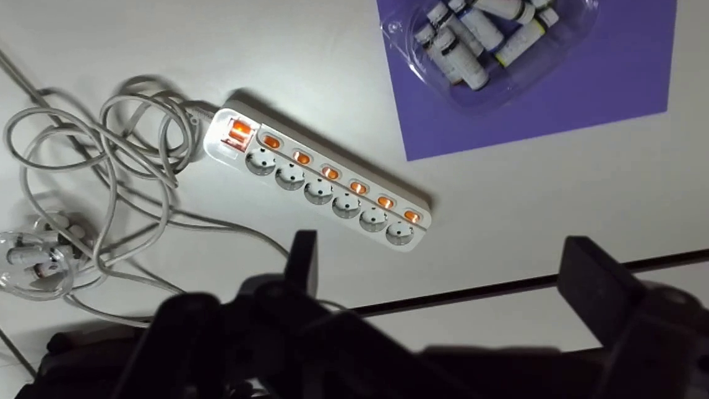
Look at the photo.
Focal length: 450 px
Operator: Say the depth of the larger lit red switch located at [240, 132]. In inches, please.
Robot: Roughly 22.1 in.
Operator: What's the z-distance of the point at [104, 239] from the camera? In inches, please.
Robot: Roughly 27.2 in.
Operator: Judge whether the point at [124, 153] lies more than 50 in away from the camera. (Y/N)
Robot: N.
Operator: What's the depth to the point at [505, 139]? In inches, please.
Robot: Roughly 23.3 in.
Operator: Tell me how far into the scene the point at [30, 300] sits, measured from the camera. In inches, please.
Robot: Roughly 29.6 in.
